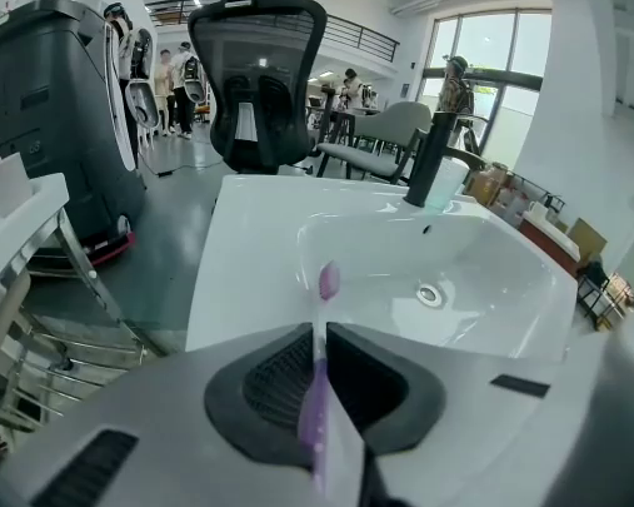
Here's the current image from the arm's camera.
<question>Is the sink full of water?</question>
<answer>No, it looks empty.</answer>
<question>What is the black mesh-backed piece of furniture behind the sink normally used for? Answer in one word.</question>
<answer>Sitting</answer>
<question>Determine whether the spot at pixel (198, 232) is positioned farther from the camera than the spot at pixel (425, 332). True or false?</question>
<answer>True</answer>
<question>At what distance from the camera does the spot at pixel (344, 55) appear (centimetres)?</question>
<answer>Approximately 332.9 cm</answer>
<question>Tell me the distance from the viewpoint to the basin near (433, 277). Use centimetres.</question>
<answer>Approximately 37.8 cm</answer>
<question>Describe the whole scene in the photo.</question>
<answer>A gripper holds a purple toothbrush in front of a white sink with a black faucet. Behind the sink are a black mesh-backed chair and a grey chair in a large, bright indoor space. Several people stand in the background, and there are tall windows on the right.</answer>
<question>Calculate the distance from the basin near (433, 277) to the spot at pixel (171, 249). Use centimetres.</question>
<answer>Approximately 99.2 cm</answer>
